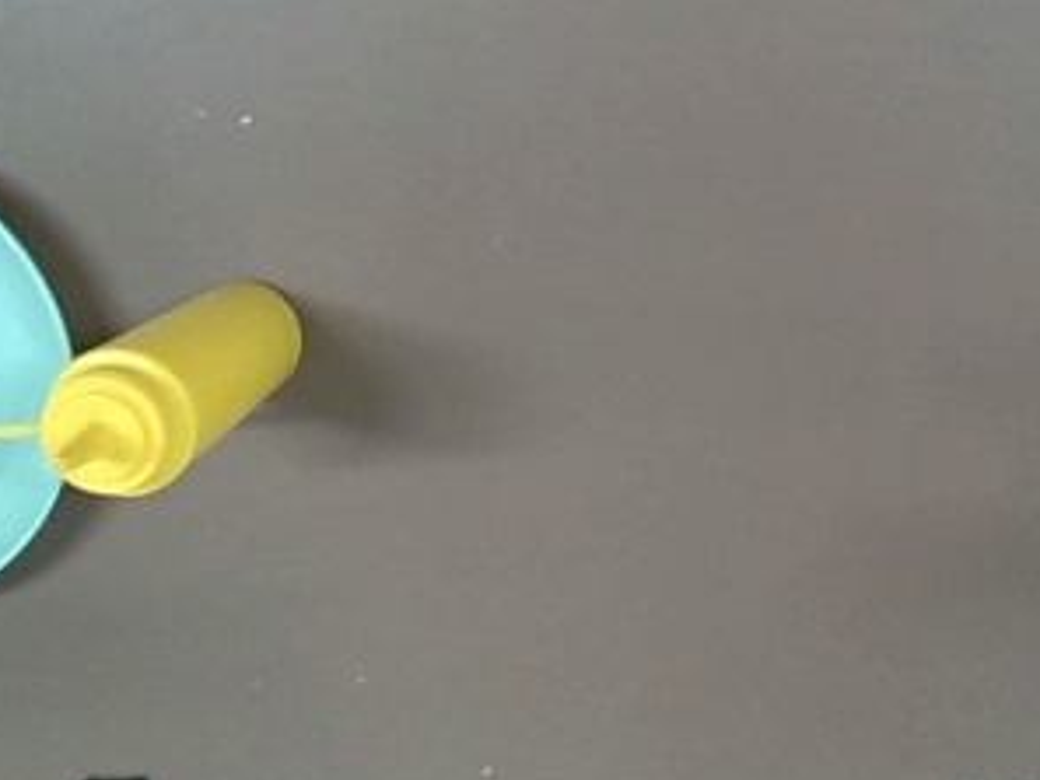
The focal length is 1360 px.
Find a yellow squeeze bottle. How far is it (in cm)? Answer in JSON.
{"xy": [162, 390], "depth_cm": 41.7}
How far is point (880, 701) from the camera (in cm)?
58.0
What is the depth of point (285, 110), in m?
0.538
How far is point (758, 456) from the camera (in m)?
0.561
